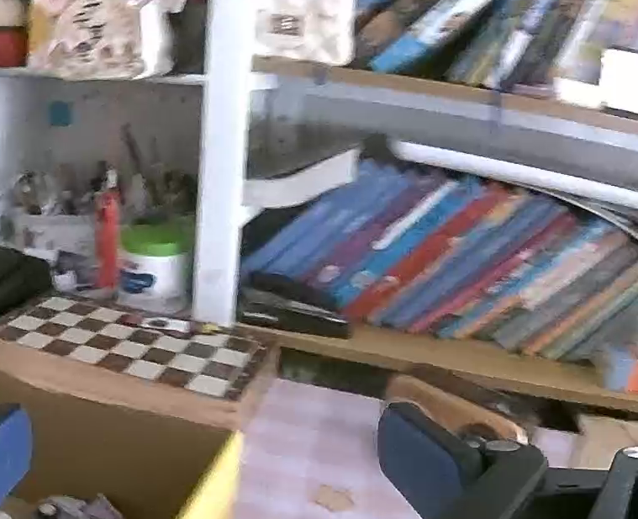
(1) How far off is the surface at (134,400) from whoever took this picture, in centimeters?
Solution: The z-distance from the camera to the surface at (134,400) is 53.8 cm.
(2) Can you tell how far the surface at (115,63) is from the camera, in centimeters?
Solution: In this image, the depth of the surface at (115,63) is roughly 59.6 cm.
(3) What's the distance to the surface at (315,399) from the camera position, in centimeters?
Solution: The distance from the camera to the surface at (315,399) comes out to 63.4 cm.
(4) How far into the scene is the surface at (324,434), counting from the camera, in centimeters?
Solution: Measured from the camera, the surface at (324,434) is 57.2 cm away.
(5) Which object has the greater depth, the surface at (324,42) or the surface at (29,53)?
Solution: Of the surface at (324,42) and the surface at (29,53), the more remote from the camera is the surface at (29,53).
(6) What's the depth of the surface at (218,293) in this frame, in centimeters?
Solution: From the viewpoint of this photo, the surface at (218,293) is 66.4 cm away.
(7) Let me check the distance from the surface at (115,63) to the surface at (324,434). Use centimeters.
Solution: Going straight from the surface at (115,63) to the surface at (324,434) covers 42.1 cm.
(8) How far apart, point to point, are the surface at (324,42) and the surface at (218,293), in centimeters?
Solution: The direct distance between the surface at (324,42) and the surface at (218,293) works out to 28.3 cm.
